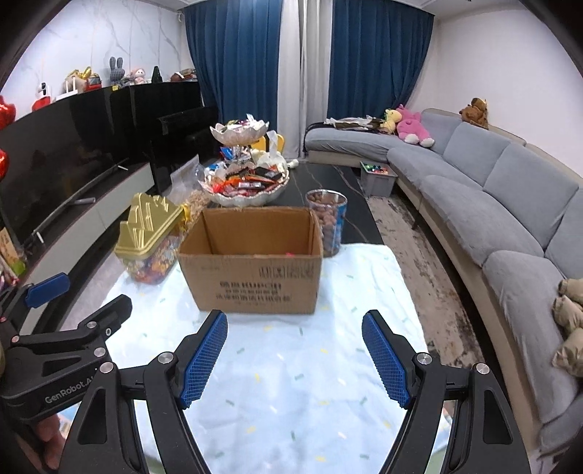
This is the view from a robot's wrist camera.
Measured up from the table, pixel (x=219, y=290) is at 2.8 inches.
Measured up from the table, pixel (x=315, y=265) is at 5.2 inches.
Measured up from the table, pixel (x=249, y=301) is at 1.7 inches.
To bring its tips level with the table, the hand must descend 9.8 inches.
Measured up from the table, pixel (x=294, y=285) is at 3.5 inches.
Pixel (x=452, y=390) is 10.9 inches above the table.
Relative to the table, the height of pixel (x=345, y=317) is 0.0 inches.
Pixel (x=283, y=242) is 2.7 inches above the table.
